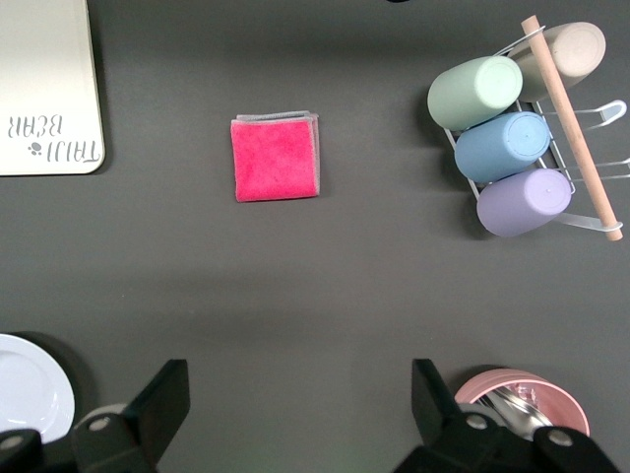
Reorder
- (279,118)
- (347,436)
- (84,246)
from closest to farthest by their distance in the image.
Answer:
1. (279,118)
2. (84,246)
3. (347,436)

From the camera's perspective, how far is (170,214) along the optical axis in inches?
22.64

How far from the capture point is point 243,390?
0.623 m

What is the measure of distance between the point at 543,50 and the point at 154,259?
1.865ft

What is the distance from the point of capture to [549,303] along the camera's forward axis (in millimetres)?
587

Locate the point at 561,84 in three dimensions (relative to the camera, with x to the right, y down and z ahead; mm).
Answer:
(246, -155, 382)

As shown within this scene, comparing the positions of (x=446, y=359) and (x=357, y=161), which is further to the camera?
(x=446, y=359)

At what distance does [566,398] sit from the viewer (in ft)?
1.755

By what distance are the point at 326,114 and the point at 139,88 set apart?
0.272 m

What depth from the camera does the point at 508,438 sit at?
10.3 centimetres

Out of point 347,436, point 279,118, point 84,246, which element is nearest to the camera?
point 279,118

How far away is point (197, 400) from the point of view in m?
0.628

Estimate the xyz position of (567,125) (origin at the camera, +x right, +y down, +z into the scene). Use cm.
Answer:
(25.5, -11.5, 38.6)

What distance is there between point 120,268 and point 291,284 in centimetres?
26.9

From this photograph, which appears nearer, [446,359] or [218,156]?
[218,156]

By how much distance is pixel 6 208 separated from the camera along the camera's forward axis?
22.89 inches

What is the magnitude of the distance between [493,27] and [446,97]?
170 mm

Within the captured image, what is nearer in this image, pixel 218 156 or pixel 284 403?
pixel 218 156

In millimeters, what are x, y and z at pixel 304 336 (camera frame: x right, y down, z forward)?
(-21, 156, 604)

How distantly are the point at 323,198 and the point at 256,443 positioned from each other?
1.398ft

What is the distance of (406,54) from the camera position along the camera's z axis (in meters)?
0.529

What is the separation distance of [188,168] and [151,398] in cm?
48.8

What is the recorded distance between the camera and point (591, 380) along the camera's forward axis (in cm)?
60.7
